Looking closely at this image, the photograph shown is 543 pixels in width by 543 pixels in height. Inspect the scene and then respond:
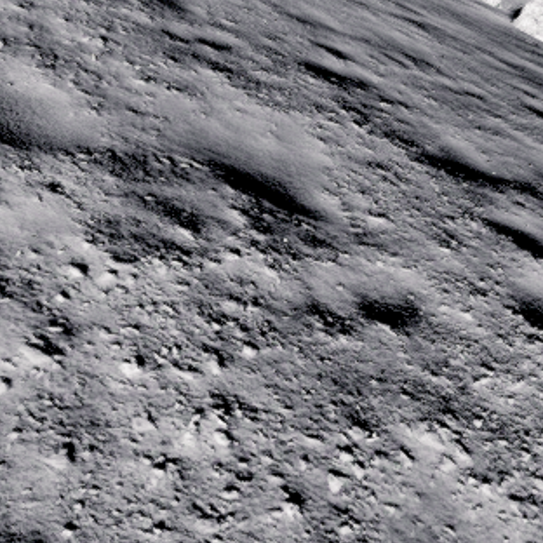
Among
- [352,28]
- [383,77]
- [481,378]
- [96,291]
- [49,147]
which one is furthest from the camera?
[352,28]

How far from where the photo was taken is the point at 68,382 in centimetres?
257

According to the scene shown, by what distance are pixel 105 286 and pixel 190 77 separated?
2.93 metres

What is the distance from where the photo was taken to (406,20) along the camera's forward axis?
10.8 meters

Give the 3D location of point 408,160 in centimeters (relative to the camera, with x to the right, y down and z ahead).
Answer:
(134, -108, 523)

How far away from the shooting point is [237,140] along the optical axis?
4565 millimetres

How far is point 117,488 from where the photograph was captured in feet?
7.52

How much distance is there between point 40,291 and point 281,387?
1201 mm

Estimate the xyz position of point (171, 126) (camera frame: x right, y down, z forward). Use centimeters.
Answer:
(-75, -115, 443)

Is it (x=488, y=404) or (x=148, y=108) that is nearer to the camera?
(x=488, y=404)

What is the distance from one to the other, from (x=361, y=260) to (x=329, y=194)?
0.79 m

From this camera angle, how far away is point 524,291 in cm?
401

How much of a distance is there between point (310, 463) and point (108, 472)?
0.78m

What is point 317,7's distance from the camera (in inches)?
358

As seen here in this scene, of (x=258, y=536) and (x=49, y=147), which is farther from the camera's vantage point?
(x=49, y=147)

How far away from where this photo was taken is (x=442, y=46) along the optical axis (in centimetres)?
991

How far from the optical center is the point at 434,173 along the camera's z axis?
5.19 meters

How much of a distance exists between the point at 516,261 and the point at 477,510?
235cm

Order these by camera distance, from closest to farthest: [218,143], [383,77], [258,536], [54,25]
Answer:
[258,536], [218,143], [54,25], [383,77]

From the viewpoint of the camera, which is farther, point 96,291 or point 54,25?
point 54,25

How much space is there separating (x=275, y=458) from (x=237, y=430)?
20 centimetres

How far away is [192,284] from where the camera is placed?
3171 millimetres

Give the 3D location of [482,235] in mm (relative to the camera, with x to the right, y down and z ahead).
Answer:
(1795, -296, 4496)
